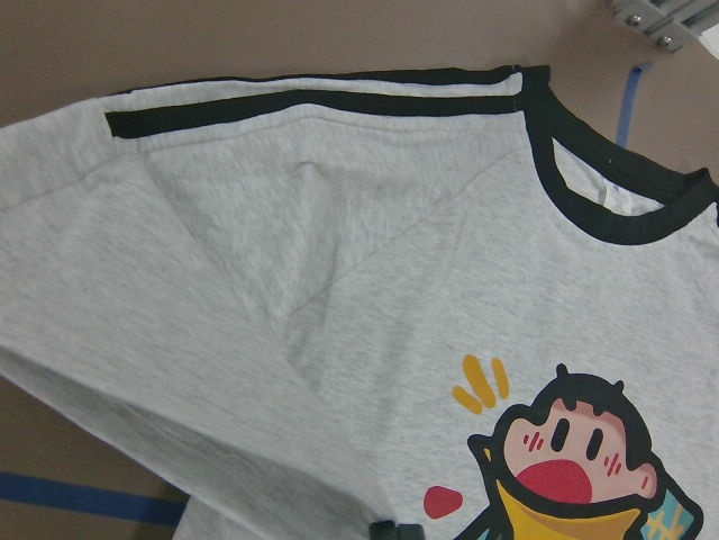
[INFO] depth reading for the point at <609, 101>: 370 mm
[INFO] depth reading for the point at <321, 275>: 266 mm
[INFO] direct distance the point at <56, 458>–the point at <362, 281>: 157 mm
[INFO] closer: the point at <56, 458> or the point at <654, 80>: The point at <56, 458>
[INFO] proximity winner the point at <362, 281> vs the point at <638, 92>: The point at <362, 281>
